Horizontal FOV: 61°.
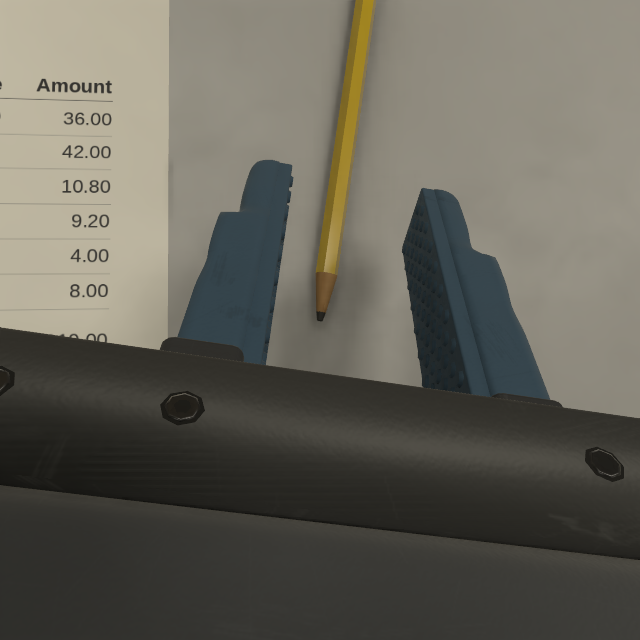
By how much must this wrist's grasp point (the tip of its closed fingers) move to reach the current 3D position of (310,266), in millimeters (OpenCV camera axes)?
(-12, 13, 37)

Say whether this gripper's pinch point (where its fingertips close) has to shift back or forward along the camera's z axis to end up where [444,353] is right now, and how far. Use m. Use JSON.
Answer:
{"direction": "back", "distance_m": 0.044}

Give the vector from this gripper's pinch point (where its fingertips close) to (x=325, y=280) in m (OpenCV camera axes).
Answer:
(-0.006, 0.018, 0.030)

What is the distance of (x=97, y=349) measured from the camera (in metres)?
0.065

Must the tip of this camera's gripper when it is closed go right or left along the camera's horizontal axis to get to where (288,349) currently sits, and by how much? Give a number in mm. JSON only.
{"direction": "left", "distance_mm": 19}

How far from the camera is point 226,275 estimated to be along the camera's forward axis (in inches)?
3.94

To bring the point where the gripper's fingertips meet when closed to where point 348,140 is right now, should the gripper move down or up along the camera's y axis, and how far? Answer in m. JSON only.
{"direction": "up", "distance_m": 0.031}

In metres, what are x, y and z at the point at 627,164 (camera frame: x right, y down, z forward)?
(0.116, -0.059, 0.203)

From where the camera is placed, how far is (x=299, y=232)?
0.616ft

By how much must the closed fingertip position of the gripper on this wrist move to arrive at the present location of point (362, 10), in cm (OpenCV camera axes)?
(0.7, -7.9, 4.2)

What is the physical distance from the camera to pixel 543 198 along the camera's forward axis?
19.8 centimetres

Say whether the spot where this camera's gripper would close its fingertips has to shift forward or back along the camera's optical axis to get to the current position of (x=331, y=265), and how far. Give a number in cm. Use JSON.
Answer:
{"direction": "forward", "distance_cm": 3.1}

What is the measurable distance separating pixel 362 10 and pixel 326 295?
0.338ft

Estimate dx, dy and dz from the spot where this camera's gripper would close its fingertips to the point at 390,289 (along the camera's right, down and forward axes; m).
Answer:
(0.016, 0.020, 0.039)

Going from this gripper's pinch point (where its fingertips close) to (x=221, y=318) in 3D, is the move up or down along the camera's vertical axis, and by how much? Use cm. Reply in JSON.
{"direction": "down", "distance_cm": 3.1}

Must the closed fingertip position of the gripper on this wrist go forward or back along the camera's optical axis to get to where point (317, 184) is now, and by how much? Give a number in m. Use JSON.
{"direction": "forward", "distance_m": 0.041}

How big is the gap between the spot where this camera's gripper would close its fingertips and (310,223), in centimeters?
4.1

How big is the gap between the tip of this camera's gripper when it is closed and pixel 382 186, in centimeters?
4.8
